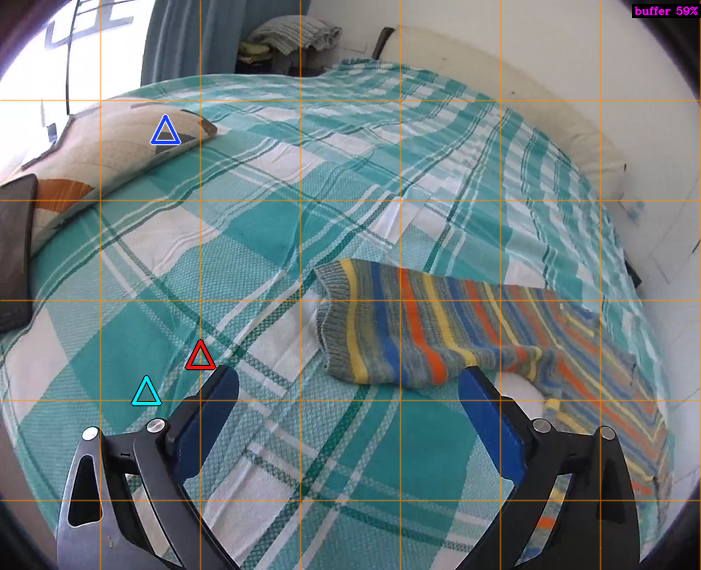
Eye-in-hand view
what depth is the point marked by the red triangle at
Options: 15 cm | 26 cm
15 cm
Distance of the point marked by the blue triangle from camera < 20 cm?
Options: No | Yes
No
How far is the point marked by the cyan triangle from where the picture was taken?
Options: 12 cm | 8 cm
12 cm
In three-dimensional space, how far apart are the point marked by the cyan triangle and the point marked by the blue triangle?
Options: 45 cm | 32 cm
32 cm
